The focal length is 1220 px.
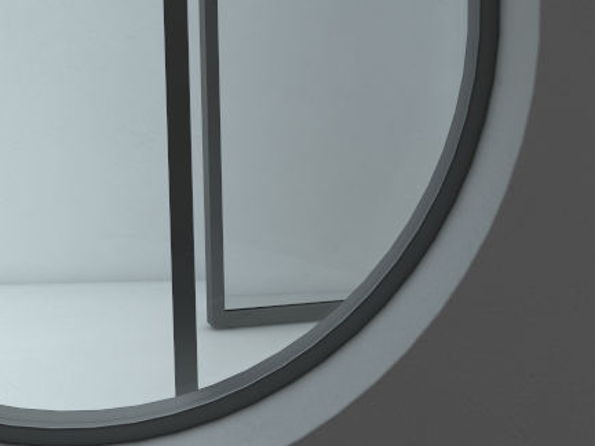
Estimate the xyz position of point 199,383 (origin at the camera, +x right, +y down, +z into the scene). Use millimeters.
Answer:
(-3042, 4946, 37522)

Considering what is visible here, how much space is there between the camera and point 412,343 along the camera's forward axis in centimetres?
184

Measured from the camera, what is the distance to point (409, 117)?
48652 mm

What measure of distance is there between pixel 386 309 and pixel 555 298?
0.33 meters

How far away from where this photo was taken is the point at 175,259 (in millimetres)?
19751

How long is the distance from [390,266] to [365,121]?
4691 centimetres

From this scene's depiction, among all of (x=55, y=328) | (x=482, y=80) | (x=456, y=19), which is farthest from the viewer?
(x=456, y=19)

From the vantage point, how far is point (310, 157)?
48.9 meters

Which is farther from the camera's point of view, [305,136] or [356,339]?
[305,136]

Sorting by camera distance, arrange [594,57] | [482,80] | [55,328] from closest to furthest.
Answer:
[594,57] < [482,80] < [55,328]

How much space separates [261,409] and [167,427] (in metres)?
0.17

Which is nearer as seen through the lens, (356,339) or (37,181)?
(356,339)

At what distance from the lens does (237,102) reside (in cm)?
4867

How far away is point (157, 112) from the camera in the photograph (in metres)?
22.1

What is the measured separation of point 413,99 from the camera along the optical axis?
159 feet

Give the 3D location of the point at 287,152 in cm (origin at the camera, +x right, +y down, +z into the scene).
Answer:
(-43, -284, 4885)

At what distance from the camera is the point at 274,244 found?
48.9 meters

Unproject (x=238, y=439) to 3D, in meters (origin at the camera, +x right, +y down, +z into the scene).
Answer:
(-0.10, 0.35, 1.97)

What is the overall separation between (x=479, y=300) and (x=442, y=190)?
0.29 meters

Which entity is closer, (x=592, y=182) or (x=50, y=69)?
(x=592, y=182)

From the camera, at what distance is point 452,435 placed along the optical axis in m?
1.87

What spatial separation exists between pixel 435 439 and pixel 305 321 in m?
36.7

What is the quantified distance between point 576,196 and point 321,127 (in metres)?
47.1
